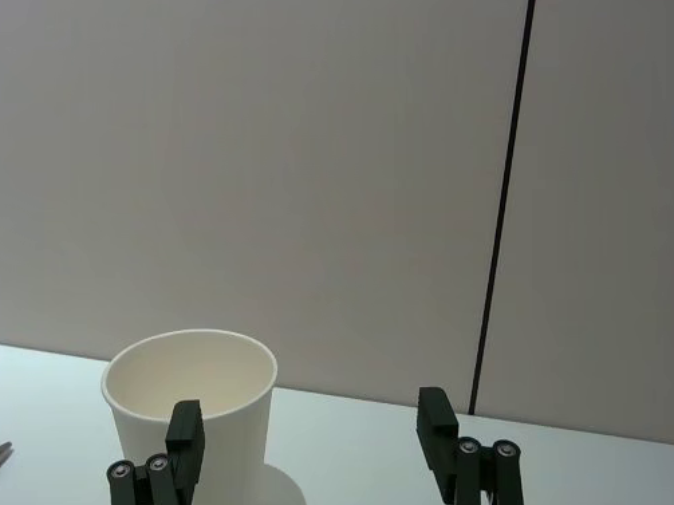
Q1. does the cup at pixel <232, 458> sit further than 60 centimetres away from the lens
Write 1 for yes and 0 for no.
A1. 0

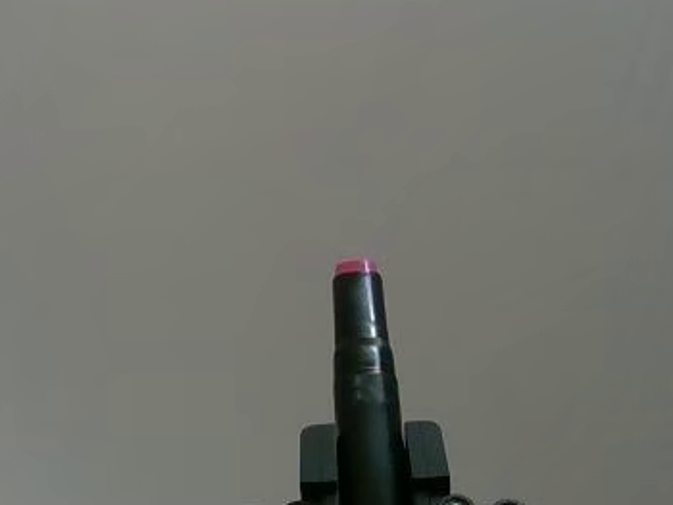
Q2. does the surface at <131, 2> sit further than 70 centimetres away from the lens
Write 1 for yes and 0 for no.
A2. 0

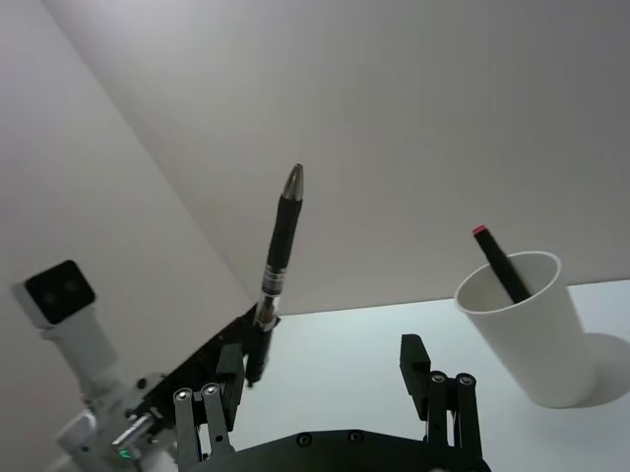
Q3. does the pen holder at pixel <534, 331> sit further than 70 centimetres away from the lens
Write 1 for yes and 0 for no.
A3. 0

